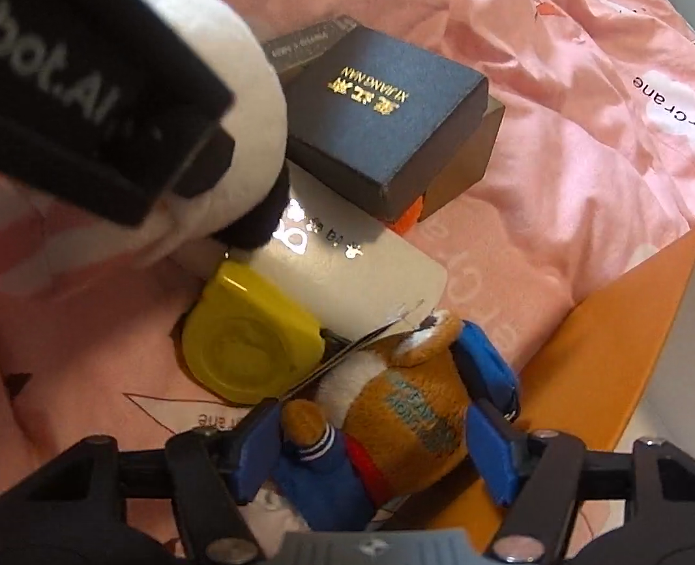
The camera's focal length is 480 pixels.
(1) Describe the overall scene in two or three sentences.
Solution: A two-jawed gripper reaches toward a brown plush toy in blue clothing, lying on pink printed fabric. Around it are a yellow tape measure, a pale box with shiny markings and a dark box with gold lettering. Part of a black-and-white plush and a black object with white lettering are at the upper left, and an orange panel is on the right.
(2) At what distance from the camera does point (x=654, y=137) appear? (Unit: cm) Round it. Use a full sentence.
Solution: The camera depth at point (x=654, y=137) is 49 cm.
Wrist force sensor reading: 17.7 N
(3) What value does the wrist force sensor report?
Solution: 17.7 N
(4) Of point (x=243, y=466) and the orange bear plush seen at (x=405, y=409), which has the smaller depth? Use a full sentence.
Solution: Between point (x=243, y=466) and the orange bear plush seen at (x=405, y=409), the one that comes first in depth is point (x=243, y=466).
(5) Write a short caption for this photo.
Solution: Gripper closing in on a plush toy
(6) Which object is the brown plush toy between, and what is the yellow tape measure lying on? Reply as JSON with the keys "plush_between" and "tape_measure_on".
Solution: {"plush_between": "gripper jaws", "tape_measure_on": "pink fabric"}
